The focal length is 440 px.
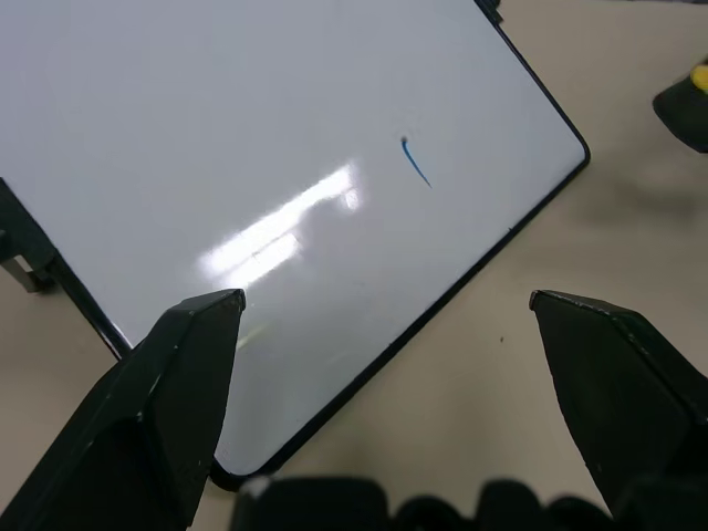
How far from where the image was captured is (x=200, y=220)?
166 mm

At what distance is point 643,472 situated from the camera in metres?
0.07

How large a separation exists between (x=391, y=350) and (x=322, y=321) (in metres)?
0.03

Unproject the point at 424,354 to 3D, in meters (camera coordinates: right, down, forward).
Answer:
(0.031, 0.038, 0.192)

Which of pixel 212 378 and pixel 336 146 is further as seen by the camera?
pixel 336 146

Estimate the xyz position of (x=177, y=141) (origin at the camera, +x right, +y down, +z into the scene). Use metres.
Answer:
(-0.069, -0.049, 0.169)

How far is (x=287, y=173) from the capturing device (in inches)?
7.32

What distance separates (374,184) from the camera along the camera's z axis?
0.668ft

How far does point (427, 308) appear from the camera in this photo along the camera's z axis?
0.657 ft

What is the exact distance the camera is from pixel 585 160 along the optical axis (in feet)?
0.90

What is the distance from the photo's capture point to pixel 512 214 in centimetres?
23.8

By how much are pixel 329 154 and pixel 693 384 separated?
0.16m

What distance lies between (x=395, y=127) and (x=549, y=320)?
0.15 meters

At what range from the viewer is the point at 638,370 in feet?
0.22

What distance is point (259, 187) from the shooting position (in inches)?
7.05

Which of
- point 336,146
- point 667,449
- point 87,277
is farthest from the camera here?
point 336,146

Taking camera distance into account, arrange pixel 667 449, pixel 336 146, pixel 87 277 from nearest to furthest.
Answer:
1. pixel 667 449
2. pixel 87 277
3. pixel 336 146

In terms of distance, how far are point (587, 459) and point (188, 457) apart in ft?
0.23

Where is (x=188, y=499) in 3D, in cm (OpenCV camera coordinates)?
(-2.7, 3.8, 7.0)

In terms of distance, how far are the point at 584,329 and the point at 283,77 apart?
0.550 feet

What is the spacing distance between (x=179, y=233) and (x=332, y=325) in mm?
69

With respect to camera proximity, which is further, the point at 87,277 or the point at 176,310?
the point at 87,277

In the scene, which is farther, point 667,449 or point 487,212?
point 487,212
